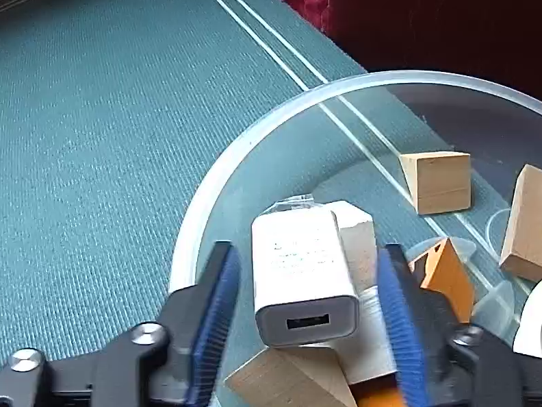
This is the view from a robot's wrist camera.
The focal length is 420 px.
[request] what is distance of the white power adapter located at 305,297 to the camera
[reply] 10.3 cm
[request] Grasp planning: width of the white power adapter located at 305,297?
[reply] 2.5 cm
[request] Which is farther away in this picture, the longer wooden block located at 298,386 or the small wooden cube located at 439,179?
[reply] the small wooden cube
